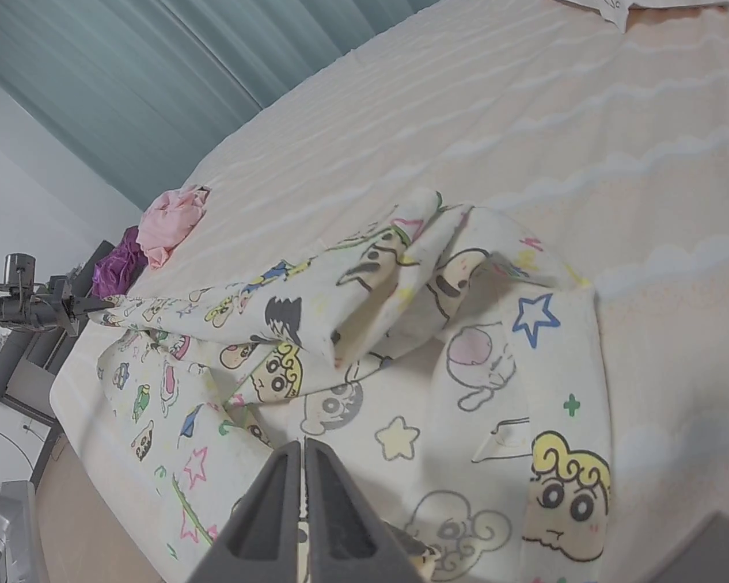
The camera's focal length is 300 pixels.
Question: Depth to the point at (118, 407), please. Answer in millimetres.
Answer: Looking through the camera, the point at (118, 407) is about 287 millimetres away.

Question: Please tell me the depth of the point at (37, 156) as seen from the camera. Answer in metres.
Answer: The estimated depth of the point at (37, 156) from the camera is 1.322 metres.

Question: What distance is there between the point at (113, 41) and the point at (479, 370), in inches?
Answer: Measured in 3D, the distance from the point at (113, 41) to the point at (479, 370) is 88.4 inches.

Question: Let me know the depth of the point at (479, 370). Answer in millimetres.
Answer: The point at (479, 370) lies at roughly 135 millimetres from the camera.

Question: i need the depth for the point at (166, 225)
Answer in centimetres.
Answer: The range from the camera to the point at (166, 225) is 57.2 centimetres.

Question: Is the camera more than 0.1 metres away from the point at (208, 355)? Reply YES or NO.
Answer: YES.

